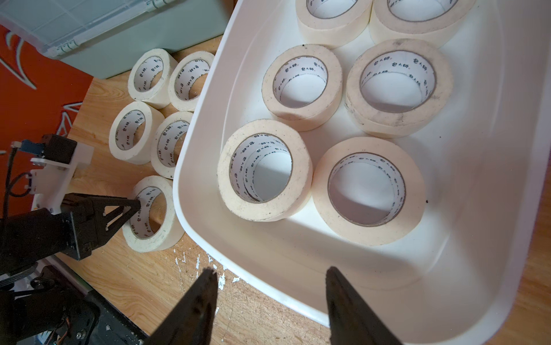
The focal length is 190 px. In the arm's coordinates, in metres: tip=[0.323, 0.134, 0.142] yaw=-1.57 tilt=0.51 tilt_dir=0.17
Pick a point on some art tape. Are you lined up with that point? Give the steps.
Art tape: at (369, 234)
Where the gripper would land: (282, 219)
Error right in the image ≈ 0.077 m
Error up in the image ≈ 0.001 m
Image right, in the arm's axes = (cos(yaw), sin(yaw)) = (cos(-1.57), sin(-1.57)) = (0.001, -1.000)
Image up, in the arm's axes = (-sin(yaw), cos(yaw)) = (1.000, 0.001)
Move = error right × image right + error up × image up = 0.077 × (0.001, -1.000) + 0.001 × (1.000, 0.001) = (0.001, -0.077) m
New position = tip + move = (0.323, 0.134) + (0.001, -0.077) = (0.324, 0.057) m
Length of the move = √(0.001² + (-0.077)²) = 0.077 m
Lined up (within 0.02 m)? 0.077 ≥ 0.02, so no
